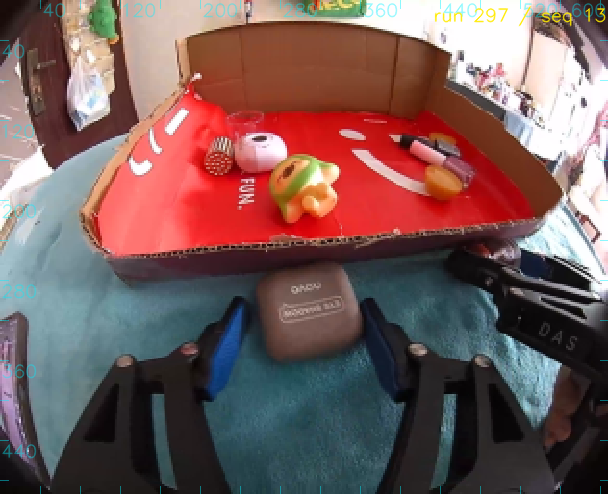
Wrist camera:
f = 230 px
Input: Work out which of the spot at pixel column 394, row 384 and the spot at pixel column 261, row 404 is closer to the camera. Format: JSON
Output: {"estimate": "spot at pixel column 394, row 384"}
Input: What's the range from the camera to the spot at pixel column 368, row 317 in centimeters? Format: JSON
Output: {"estimate_cm": 10.0}
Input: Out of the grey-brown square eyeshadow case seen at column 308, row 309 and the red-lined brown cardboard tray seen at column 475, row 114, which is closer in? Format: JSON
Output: {"estimate": "grey-brown square eyeshadow case"}
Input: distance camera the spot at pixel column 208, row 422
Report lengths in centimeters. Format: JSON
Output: {"estimate_cm": 8.0}
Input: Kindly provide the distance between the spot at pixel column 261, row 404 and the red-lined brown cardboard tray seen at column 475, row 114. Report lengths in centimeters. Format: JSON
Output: {"estimate_cm": 35.2}
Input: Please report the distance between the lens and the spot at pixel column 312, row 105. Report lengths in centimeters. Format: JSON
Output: {"estimate_cm": 29.2}
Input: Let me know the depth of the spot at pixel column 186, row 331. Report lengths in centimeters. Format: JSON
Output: {"estimate_cm": 11.0}
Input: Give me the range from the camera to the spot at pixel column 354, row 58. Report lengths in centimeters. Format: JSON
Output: {"estimate_cm": 23.8}
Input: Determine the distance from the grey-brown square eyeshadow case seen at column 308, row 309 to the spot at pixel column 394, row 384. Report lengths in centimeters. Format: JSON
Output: {"estimate_cm": 5.3}
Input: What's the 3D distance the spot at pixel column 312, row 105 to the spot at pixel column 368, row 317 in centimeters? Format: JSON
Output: {"estimate_cm": 29.8}
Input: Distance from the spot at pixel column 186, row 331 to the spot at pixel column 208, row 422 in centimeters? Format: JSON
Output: {"estimate_cm": 5.1}
